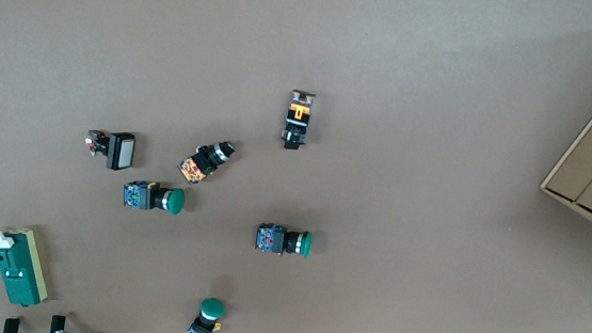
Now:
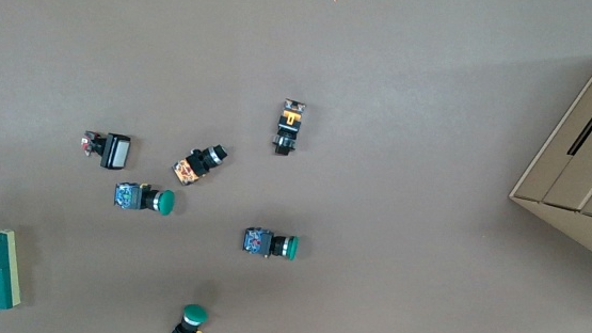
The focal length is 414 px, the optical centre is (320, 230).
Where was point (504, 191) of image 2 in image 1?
[534, 181]
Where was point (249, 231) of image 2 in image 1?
[260, 228]
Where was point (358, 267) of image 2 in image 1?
[375, 261]
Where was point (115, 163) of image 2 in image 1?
[121, 164]
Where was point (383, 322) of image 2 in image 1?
[401, 315]
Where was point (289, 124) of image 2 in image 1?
[297, 118]
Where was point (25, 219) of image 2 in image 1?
[40, 218]
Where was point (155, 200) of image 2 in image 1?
[163, 199]
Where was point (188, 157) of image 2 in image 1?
[193, 156]
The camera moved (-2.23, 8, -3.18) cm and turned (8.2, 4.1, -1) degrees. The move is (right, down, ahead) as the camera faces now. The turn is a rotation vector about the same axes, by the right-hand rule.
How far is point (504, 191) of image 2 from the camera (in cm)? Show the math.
Same point in image 1: (534, 181)
Lens distortion: small
Without the rotation = (534, 181) rotated by (-8.2, -4.1, 1) degrees = (497, 244)
Shift in y = 244 - 191 = 53 px
Pixels from centre = 244 - 230 = 14 px
Depth = (focal length * move down - pixels from centre * move ahead) / shift = (414 * 8 - 14 * (-3.18)) / 53 = (3312 - (-44.52)) / 53 = 3356.52 / 53 = 63.3 cm
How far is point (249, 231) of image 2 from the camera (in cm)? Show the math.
Same point in image 1: (260, 228)
Lens distortion: small
Without the rotation = (260, 228) rotated by (-8.2, -4.1, 1) degrees = (228, 287)
Shift in y = 287 - 231 = 56 px
Pixels from centre = 287 - 230 = 57 px
Depth = (focal length * move down - pixels from centre * move ahead) / shift = (414 * 8 - 57 * (-3.18)) / 56 = (3312 - (-181.26)) / 56 = 3493.26 / 56 = 62.4 cm
